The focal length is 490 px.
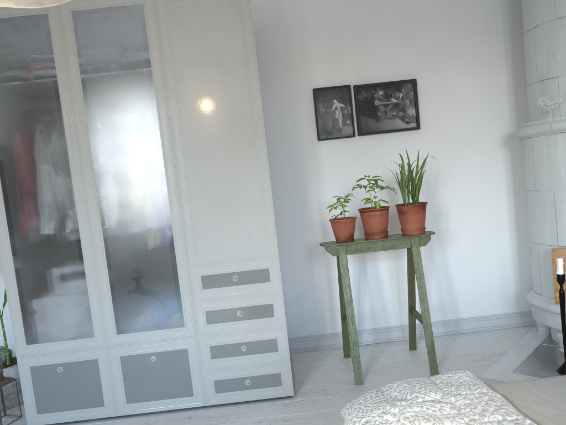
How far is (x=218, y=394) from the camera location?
2630 millimetres

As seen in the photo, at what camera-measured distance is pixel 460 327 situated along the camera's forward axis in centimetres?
336

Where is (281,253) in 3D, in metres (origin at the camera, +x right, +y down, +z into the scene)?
(-0.01, 0.22, 3.32)

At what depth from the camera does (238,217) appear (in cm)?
256

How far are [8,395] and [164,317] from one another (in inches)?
80.5

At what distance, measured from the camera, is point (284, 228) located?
3312 millimetres

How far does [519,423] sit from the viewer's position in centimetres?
105

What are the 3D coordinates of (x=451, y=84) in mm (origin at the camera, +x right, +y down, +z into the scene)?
(1123, -907, 3260)

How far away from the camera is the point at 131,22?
5439 millimetres

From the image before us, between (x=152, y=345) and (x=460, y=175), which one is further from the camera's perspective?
(x=460, y=175)

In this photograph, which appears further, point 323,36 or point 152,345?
point 323,36

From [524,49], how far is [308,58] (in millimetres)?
1314

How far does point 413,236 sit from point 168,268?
9.74ft

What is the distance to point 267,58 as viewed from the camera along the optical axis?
3216mm

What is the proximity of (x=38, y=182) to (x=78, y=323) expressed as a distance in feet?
5.04

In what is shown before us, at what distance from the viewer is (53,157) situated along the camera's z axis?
204 inches

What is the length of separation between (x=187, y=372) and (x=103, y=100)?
3.73 metres

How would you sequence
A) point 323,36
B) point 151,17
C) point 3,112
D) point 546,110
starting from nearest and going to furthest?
point 151,17
point 546,110
point 323,36
point 3,112

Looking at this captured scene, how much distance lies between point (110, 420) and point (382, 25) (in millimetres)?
2888

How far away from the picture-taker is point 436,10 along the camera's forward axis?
10.6ft

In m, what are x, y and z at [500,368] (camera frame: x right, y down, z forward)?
(1.20, 0.82, 2.71)

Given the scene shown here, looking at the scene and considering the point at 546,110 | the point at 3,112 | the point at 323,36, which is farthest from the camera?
the point at 3,112
